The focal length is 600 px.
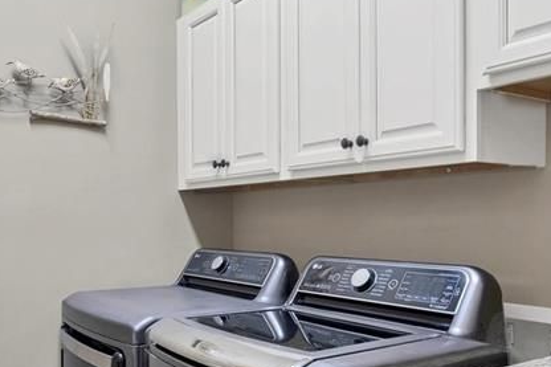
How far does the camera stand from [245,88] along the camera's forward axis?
2.20 meters

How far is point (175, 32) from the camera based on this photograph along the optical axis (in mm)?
2670

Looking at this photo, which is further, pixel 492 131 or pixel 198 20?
pixel 198 20

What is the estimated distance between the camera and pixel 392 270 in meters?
1.78

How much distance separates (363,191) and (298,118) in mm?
407

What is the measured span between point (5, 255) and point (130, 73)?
92 cm

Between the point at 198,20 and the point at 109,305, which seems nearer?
the point at 109,305

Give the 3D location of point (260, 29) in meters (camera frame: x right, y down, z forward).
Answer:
(-0.07, -0.54, 2.13)

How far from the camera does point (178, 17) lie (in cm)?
269

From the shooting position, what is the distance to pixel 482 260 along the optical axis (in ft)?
6.00

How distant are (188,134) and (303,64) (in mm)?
768

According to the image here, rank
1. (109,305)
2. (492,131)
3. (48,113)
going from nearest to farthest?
(492,131) → (109,305) → (48,113)

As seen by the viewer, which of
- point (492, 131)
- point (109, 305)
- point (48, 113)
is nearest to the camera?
point (492, 131)

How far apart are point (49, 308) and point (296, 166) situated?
113 centimetres

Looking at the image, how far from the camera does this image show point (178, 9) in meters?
2.69

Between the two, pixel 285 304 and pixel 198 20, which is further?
pixel 198 20

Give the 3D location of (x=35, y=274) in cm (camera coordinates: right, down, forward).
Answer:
(-94, 35, 223)

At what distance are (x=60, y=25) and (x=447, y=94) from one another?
1570 mm

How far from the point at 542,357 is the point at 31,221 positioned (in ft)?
5.77

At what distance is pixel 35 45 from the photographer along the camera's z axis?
2257mm

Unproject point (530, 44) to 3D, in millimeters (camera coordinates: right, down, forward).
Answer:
(533, -298, 1355)

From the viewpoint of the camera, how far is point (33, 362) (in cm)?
222

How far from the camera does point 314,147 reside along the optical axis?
1.92 m
